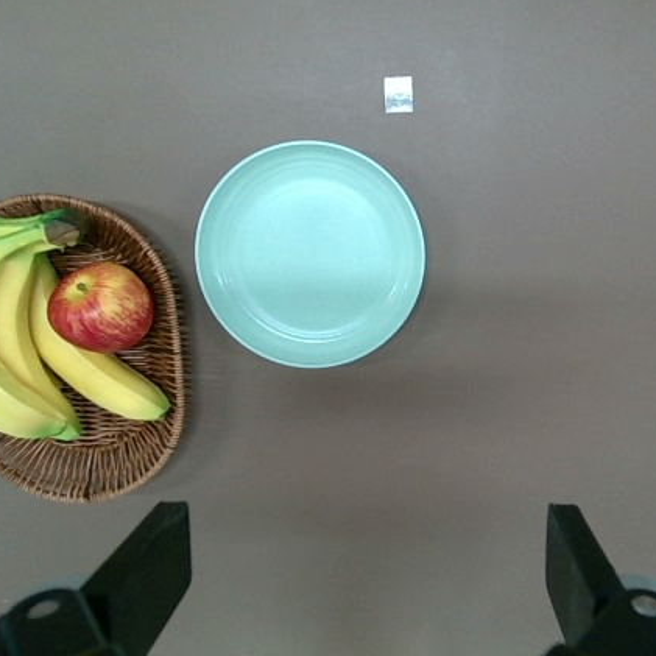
how much left or right till im lined up with the plate seen at (x=307, y=234)
Tell me briefly.

7.9 cm left or so.

Along the gripper's axis, how far is the plate seen at (x=307, y=234) ahead of the jaws? Tell me briefly.

37.9 cm or so.

